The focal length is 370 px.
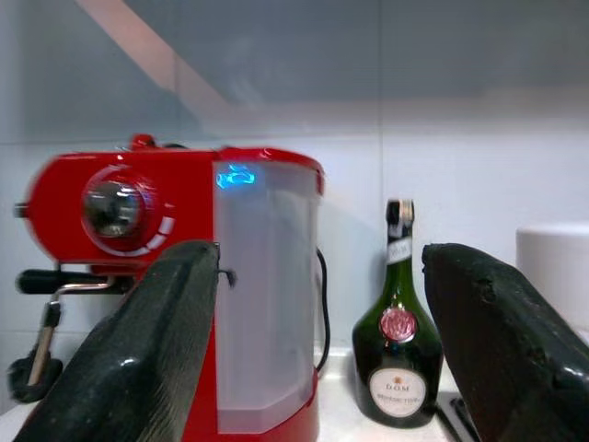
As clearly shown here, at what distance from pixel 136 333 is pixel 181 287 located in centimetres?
1.2

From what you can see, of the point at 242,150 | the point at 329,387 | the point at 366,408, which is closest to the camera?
the point at 242,150

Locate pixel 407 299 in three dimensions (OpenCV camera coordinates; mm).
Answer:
(123, 91, 404)

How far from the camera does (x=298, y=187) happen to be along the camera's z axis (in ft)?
1.046

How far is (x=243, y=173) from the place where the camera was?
0.289 metres

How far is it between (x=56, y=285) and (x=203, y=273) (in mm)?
396

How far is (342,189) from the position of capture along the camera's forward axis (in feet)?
1.647

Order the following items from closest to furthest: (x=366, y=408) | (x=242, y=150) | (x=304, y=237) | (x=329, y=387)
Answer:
(x=242, y=150), (x=304, y=237), (x=366, y=408), (x=329, y=387)

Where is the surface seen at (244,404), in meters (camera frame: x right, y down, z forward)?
(-0.039, 0.148, 0.290)

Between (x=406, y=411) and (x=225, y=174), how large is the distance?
298 mm

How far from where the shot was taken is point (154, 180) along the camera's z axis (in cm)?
29.0

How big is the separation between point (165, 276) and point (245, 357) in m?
0.240

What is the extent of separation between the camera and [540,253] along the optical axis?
1.018ft

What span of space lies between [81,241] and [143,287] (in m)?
0.270

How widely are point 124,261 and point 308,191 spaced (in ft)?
0.535

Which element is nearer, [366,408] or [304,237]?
[304,237]

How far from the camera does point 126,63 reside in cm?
53.3

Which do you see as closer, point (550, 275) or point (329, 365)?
point (550, 275)

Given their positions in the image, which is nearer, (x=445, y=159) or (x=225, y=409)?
(x=225, y=409)

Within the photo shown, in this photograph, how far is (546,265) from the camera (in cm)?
30.4

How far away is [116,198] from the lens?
0.276 m

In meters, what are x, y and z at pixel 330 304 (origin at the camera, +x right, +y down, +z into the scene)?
(0.050, 0.119, 0.500)

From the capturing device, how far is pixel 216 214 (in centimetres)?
29.0
